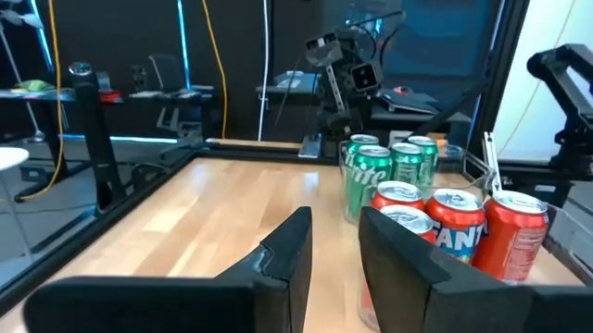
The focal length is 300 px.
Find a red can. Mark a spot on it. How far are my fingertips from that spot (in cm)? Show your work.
Where the fingertips would meet: at (327, 222), depth: about 11.0 cm
Red can: at (396, 192), depth: about 36.9 cm
Forward = object depth - fingertip depth = 36.9 - 11.0 = 25.9 cm
Right of the fingertips: about 10.9 cm
Down from the fingertips: about 1.0 cm
Total distance = sqrt(forward^2 + right^2 + down^2) = sqrt(25.9^2 + 10.9^2 + 1.0^2) = 28.1 cm
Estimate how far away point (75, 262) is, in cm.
41.9
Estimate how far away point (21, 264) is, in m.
1.75
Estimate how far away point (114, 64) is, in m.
2.98
